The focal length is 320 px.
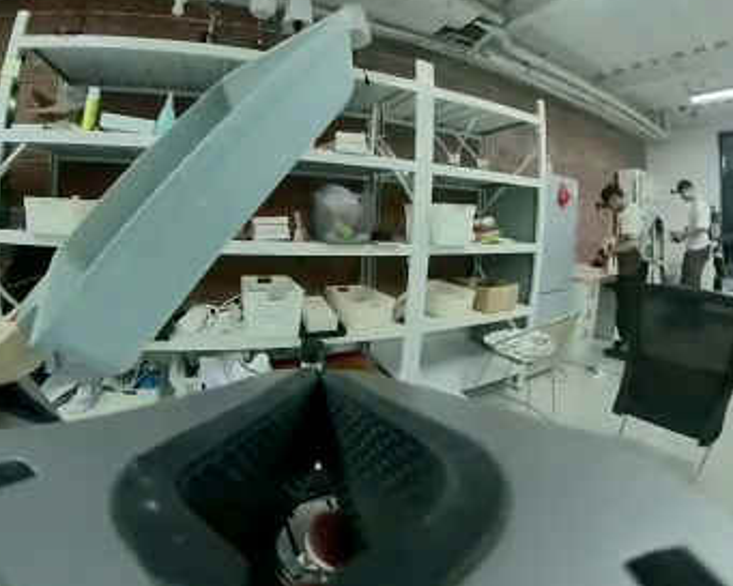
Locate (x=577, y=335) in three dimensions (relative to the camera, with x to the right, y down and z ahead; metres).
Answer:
(1.886, 0.449, 2.794)

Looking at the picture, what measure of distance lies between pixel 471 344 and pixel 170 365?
2194 millimetres

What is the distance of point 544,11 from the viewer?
1703mm

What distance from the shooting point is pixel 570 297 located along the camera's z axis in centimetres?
251.4

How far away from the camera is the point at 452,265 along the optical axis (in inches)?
102.79

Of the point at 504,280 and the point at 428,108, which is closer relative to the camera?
the point at 428,108

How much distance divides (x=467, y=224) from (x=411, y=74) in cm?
135.9

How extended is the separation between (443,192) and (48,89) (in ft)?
9.28

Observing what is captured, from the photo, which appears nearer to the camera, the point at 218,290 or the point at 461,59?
the point at 218,290

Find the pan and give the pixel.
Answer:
(192, 189)

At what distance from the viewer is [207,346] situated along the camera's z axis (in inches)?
52.00

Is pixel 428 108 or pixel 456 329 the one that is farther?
pixel 456 329

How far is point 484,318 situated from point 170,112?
198.0 cm

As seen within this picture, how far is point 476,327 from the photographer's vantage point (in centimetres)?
276.1

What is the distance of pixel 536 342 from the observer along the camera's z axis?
6.154 ft

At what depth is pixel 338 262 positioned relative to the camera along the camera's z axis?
2182 millimetres

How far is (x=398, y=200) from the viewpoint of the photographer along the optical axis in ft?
7.46

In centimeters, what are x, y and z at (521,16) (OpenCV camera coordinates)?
(128.0, -199.9, 181.8)
